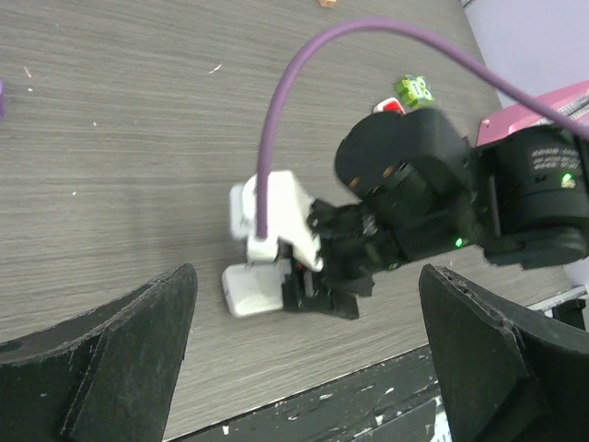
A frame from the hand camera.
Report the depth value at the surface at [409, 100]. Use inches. I'd say 25.6 in.
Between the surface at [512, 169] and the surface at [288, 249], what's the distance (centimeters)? roughly 15.9 cm
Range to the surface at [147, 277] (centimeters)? Depth: 36.2 cm.
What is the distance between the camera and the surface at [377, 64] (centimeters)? Its depth is about 65.5 cm.
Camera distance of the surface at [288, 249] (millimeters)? That's 289 mm.
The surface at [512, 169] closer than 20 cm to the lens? No.
